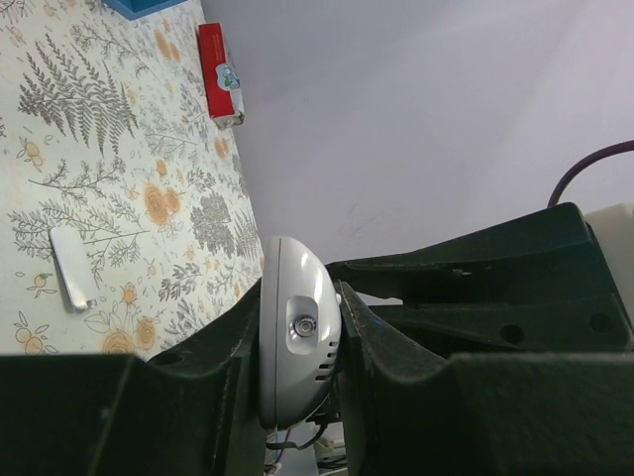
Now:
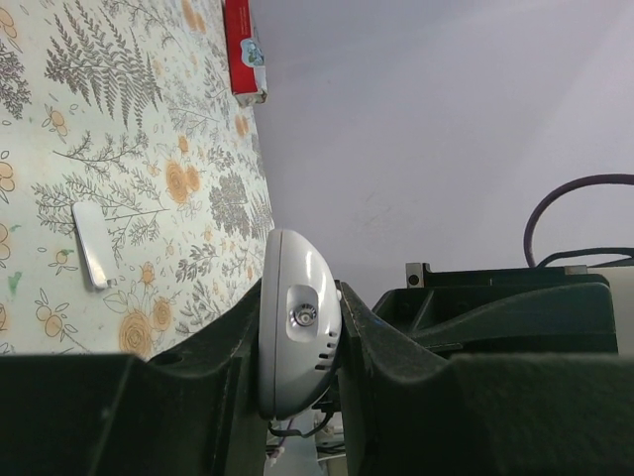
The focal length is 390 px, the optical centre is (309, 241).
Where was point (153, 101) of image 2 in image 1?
[128, 128]
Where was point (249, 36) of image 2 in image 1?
[223, 61]
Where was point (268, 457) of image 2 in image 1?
[266, 473]
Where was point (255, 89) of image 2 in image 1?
[232, 112]
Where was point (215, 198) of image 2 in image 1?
[197, 219]
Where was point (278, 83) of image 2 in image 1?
[256, 104]
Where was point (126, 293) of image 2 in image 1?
[107, 313]
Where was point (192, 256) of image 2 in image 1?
[175, 275]
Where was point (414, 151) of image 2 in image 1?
[392, 161]
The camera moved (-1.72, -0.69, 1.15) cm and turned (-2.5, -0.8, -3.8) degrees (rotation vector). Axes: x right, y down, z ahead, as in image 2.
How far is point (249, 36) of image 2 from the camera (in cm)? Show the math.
In image 1: (223, 61)
Lens distortion: small
Without the rotation = (223, 61) rotated by (2.5, 0.8, 3.8) degrees = (240, 35)
Shift in x = 240 - 249 = -9 px, too small to triangulate
Depth ~ 65.7 cm
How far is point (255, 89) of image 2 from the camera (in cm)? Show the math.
In image 1: (232, 112)
Lens distortion: small
Without the rotation = (232, 112) rotated by (2.5, 0.8, 3.8) degrees = (246, 88)
Shift in x = 246 - 255 = -9 px, too small to triangulate
Depth ~ 64.7 cm
